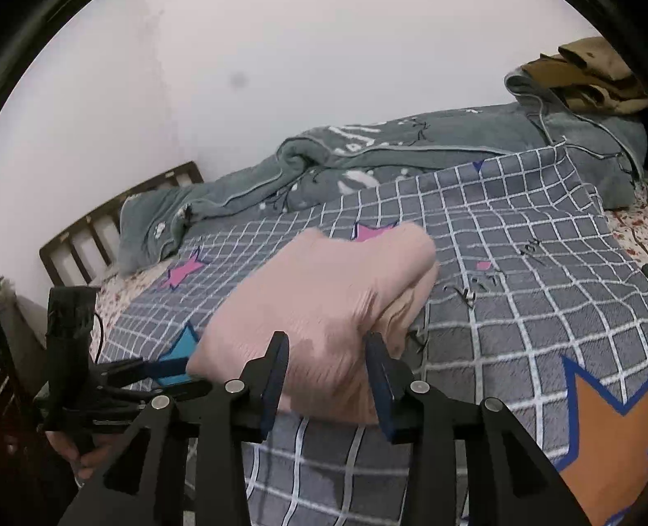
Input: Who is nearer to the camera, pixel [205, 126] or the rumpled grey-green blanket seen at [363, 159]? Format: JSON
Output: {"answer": "rumpled grey-green blanket seen at [363, 159]"}
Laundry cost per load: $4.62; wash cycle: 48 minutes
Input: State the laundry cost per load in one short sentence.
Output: The laundry cost per load is $4.62.
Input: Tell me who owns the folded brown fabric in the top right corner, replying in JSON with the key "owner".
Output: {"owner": "can't tell from the photo"}
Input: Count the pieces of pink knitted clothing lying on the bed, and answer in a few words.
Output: Just one.
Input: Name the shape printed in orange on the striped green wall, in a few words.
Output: The wall is plain white; the orange star is on the bedding.
